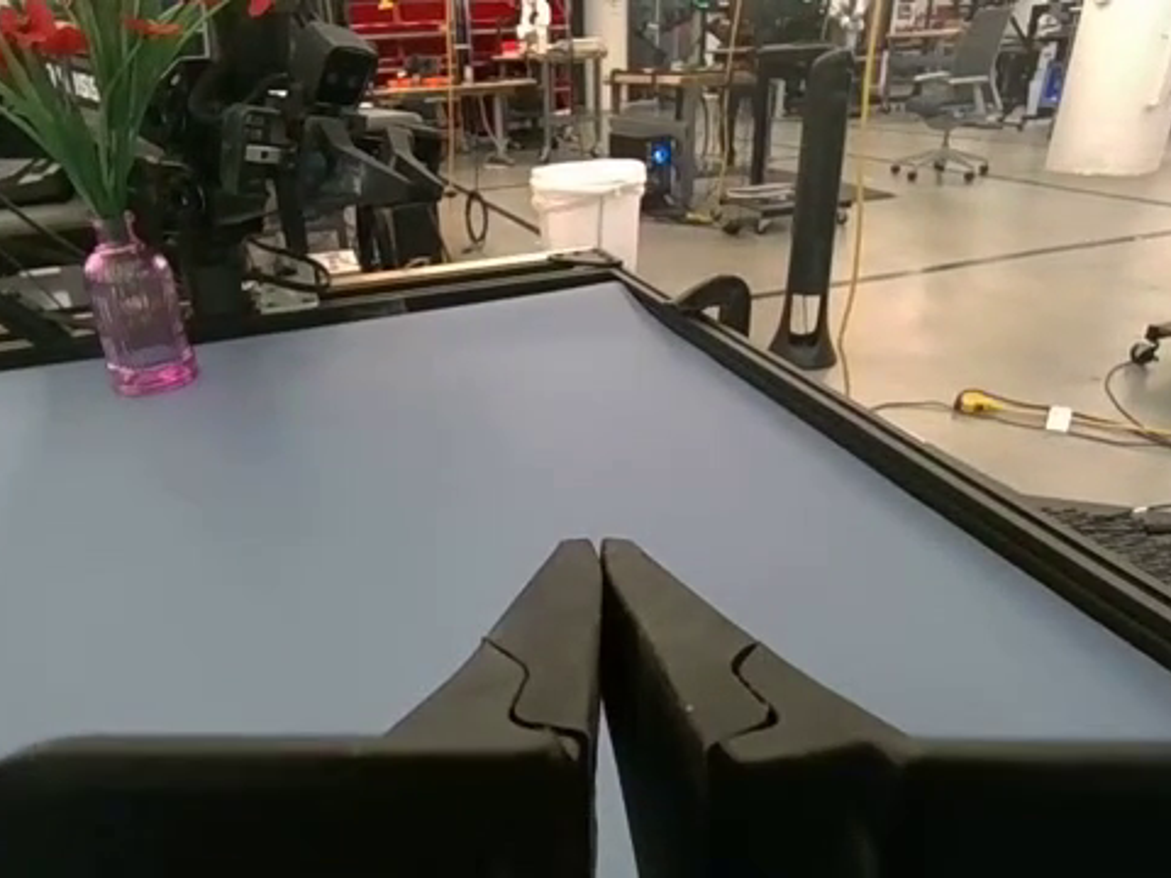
Length of the purple vase at column 150, row 354 (longest side)? Report lengths in cm. -> 12.3 cm.
Can I get the width of the purple vase at column 150, row 354? Report lengths in cm. -> 5.7 cm.
what is distance of the purple vase at column 150, row 354 to the camera
Report lengths in cm. -> 57.8 cm.
